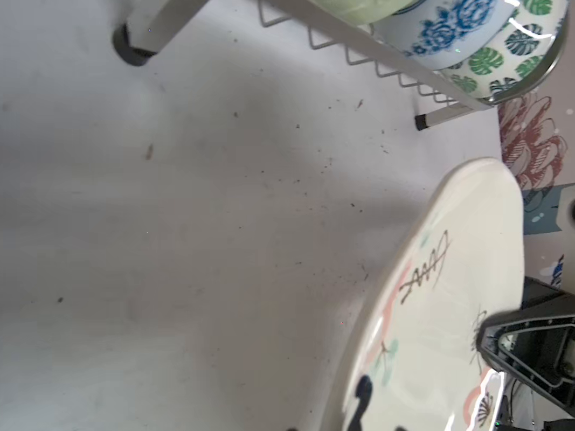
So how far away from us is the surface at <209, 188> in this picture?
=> 20.6 centimeters
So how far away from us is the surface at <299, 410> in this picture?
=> 23.1 centimeters
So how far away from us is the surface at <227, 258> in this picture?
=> 20.8 centimeters
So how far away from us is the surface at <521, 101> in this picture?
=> 69.3 centimeters
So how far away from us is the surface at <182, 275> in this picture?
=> 19.0 centimeters
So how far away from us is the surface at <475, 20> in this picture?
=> 19.8 centimeters
